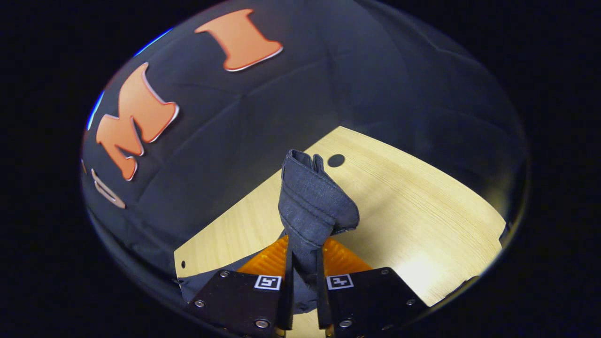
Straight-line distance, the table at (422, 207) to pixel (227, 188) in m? My estimate is 0.545 metres.
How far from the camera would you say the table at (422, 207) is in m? The camera is 0.228 metres from the table at (422, 207).
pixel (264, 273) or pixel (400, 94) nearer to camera Pixel (264, 273) is nearer the lens.
